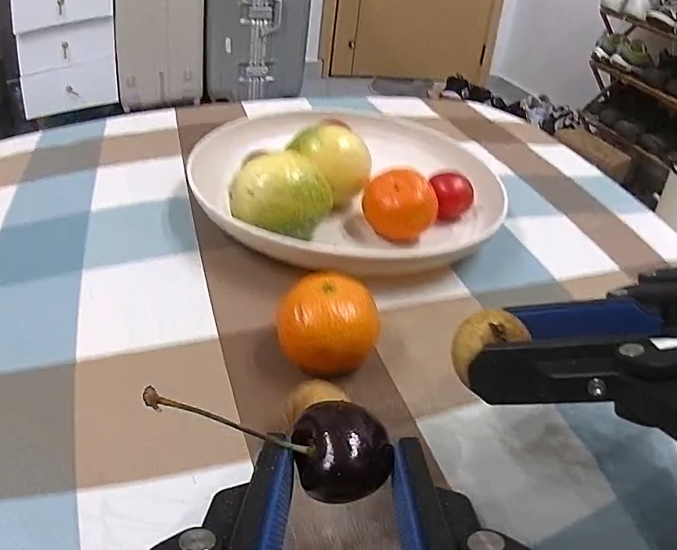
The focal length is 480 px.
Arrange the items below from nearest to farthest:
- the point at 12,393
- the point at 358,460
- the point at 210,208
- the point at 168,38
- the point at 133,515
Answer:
1. the point at 358,460
2. the point at 133,515
3. the point at 12,393
4. the point at 210,208
5. the point at 168,38

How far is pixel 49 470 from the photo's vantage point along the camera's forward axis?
0.14m

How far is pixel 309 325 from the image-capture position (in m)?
0.18

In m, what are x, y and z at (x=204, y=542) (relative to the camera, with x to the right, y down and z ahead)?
(-0.024, 0.047, 0.073)

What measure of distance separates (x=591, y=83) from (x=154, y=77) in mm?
1749

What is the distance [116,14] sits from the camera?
1.27m

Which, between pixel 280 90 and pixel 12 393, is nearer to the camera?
pixel 12 393

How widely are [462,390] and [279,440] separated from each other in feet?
0.36

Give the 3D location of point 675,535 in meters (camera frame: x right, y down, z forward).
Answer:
(0.140, 0.103, 0.140)

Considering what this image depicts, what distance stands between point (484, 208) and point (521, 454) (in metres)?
0.17

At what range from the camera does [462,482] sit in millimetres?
160

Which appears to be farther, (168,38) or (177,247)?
(168,38)

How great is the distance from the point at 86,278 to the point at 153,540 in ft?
0.48

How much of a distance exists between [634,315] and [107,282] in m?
0.23

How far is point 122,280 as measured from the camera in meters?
0.23

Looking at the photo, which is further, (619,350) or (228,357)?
(228,357)

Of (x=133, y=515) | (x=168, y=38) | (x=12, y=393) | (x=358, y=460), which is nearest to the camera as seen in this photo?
(x=358, y=460)

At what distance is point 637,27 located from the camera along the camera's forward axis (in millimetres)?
1386

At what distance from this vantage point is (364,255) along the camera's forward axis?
21.6cm

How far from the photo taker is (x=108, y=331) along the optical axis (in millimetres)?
200

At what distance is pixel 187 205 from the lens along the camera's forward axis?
11.36 inches

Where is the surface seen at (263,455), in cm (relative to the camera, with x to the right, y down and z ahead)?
(-1.7, 4.1, 10.5)

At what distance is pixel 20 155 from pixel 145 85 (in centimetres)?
130.5
